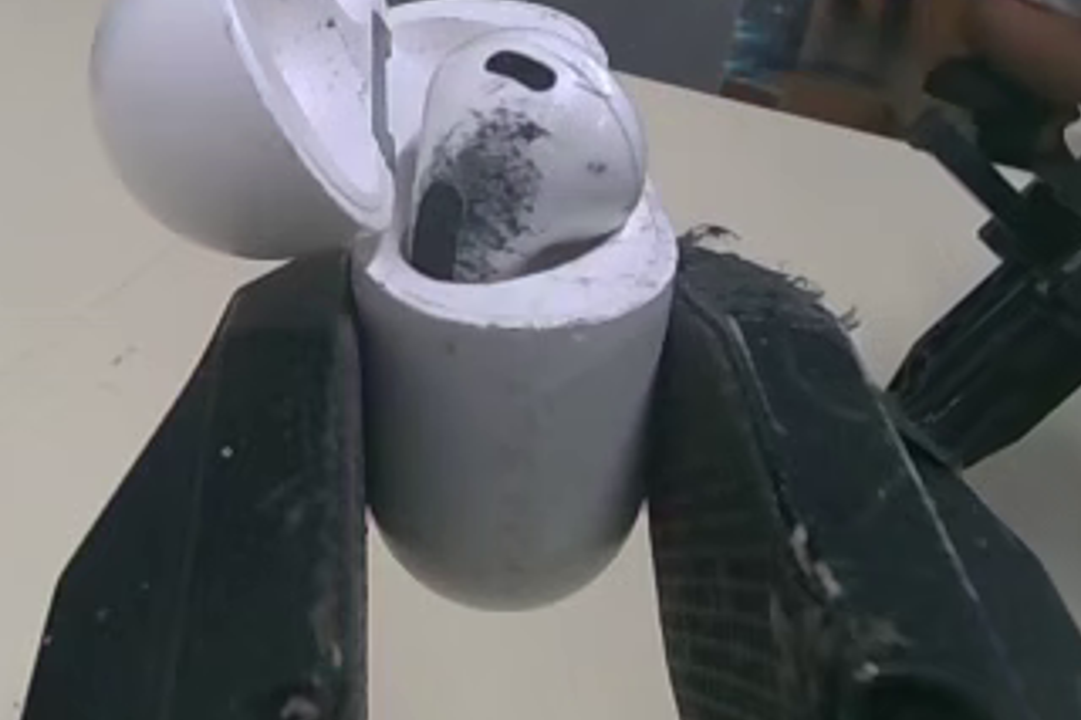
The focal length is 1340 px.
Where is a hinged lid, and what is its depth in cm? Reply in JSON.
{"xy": [224, 49], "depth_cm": 7.8}
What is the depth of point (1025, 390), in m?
0.337
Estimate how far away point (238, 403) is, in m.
0.071
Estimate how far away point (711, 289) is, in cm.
8.0
